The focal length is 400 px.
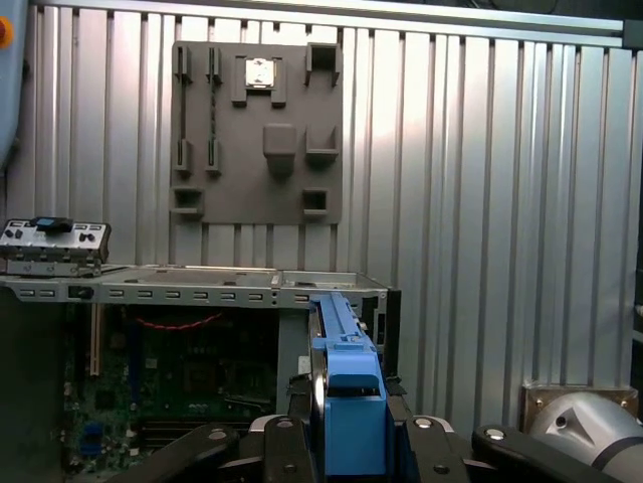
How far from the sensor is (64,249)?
1.141 feet

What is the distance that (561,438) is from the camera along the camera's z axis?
487mm

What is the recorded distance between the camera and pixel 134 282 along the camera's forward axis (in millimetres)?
330

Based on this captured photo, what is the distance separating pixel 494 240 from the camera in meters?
0.519

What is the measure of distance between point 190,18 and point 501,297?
529 mm

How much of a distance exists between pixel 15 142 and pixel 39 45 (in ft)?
0.401

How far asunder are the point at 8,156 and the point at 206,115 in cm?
23.2

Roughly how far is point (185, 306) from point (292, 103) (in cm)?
28.2

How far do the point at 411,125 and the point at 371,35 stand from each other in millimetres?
126

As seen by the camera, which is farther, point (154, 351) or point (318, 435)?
point (154, 351)

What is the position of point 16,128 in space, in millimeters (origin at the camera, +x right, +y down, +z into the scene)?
(-345, -134, 444)

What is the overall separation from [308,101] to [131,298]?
0.311 m

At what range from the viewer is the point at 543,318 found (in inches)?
20.74

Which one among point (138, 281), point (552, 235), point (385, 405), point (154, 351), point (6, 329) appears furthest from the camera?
point (552, 235)

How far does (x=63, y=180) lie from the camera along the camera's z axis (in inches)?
18.69

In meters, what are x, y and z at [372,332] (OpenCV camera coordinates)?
(0.043, 0.073, 0.337)

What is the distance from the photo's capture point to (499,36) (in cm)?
51.4

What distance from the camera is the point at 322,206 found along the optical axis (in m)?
0.465

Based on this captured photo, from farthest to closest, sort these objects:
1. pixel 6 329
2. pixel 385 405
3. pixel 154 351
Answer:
1. pixel 154 351
2. pixel 6 329
3. pixel 385 405

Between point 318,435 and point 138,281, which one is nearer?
point 318,435

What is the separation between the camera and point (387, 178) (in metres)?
0.507

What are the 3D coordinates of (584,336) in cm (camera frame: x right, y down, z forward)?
(35.5, 12.1, 53.2)
